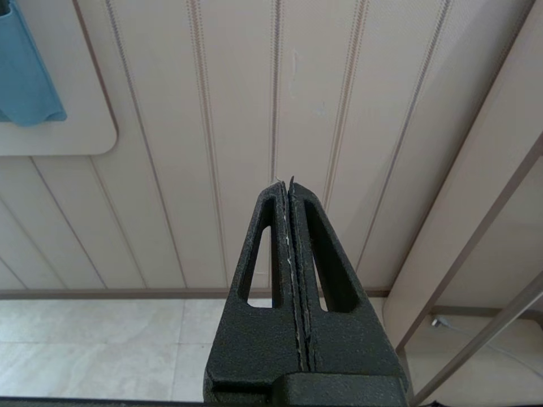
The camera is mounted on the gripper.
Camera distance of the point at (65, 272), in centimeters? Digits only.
100.7
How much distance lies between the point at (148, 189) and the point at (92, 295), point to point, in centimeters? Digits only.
49.6
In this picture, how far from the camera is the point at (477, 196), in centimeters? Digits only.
65.1
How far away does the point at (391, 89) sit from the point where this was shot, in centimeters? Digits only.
65.2
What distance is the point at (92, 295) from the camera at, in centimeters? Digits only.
108.5
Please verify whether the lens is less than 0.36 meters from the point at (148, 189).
no
